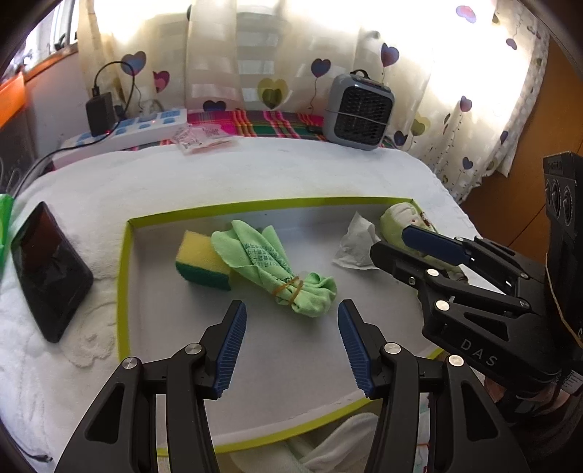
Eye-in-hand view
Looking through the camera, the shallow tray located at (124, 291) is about 11 centimeters away.
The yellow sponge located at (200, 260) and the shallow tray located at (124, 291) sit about 5 centimeters from each other.
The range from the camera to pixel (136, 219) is 13 centimeters.
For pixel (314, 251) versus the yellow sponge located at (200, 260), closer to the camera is the yellow sponge located at (200, 260).
